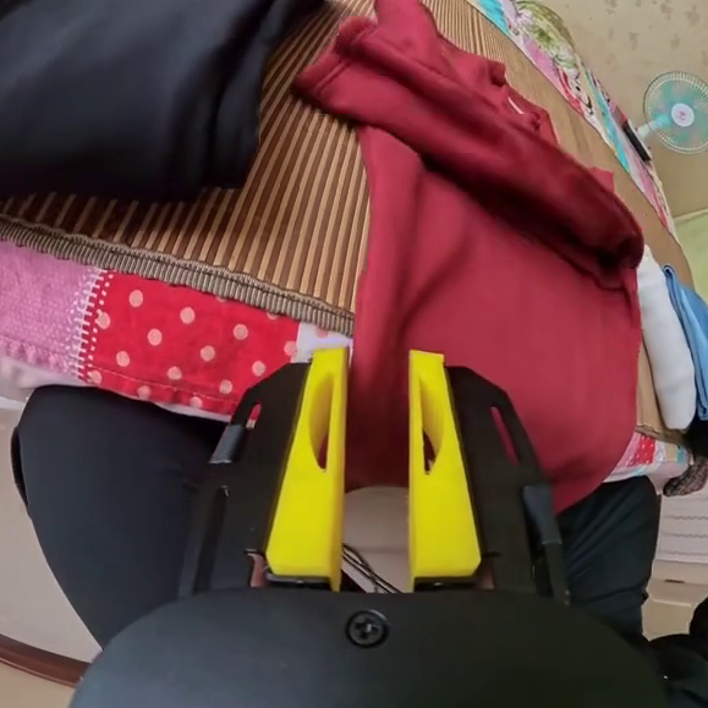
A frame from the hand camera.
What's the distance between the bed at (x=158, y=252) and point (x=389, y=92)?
That's roughly 9.3 inches.
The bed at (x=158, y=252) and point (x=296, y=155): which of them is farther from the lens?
Point (x=296, y=155) is the more distant one.
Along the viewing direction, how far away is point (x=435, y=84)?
The depth is 9.5 inches.
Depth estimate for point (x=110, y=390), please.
That's 7.5 inches.
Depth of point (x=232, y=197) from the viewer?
Point (x=232, y=197) sits about 8.5 inches away.
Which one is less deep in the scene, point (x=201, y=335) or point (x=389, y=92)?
Looks like point (x=201, y=335).
